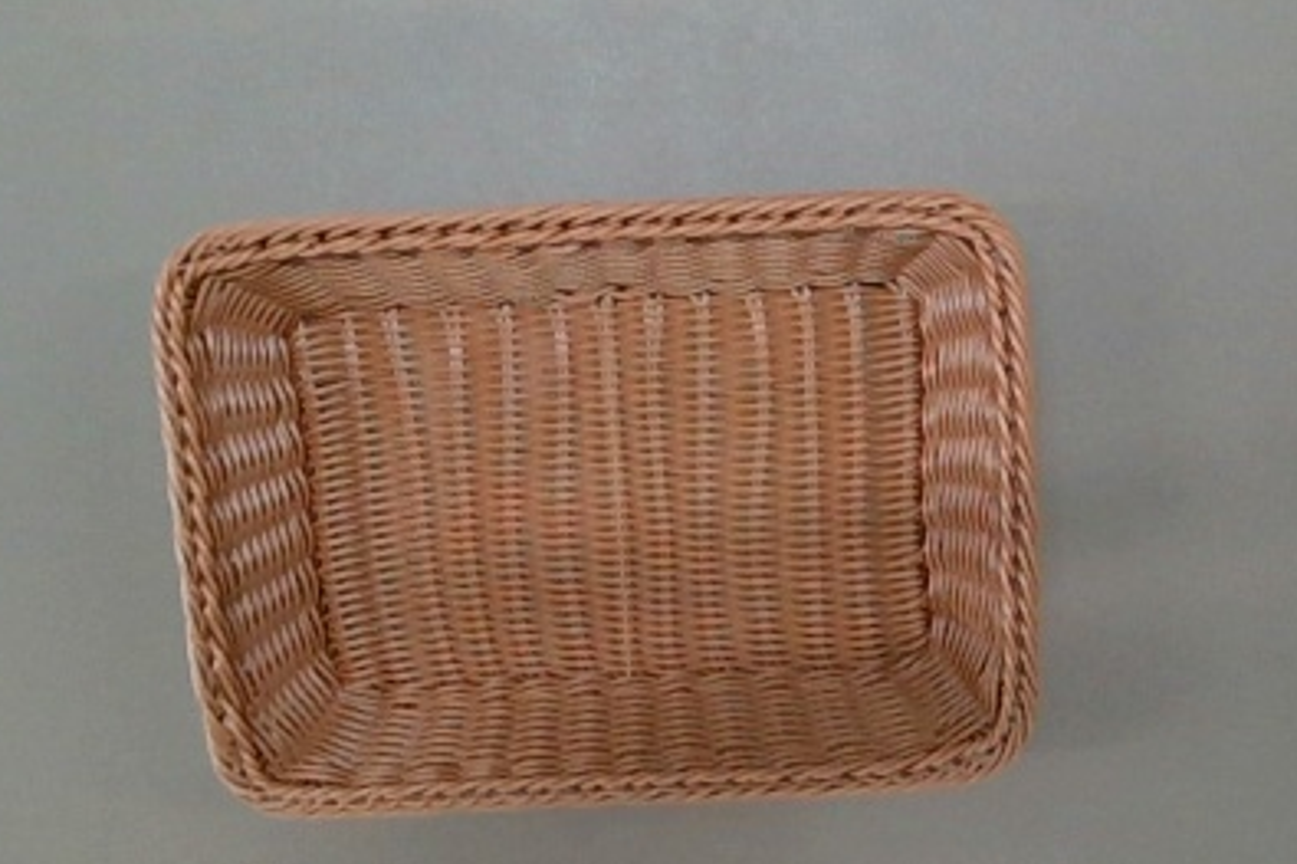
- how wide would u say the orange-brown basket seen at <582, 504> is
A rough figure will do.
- That'd be about 24 centimetres.
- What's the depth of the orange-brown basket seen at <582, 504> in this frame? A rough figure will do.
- Estimated at 56 centimetres.
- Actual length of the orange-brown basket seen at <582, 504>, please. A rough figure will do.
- Roughly 34 centimetres at its longest.
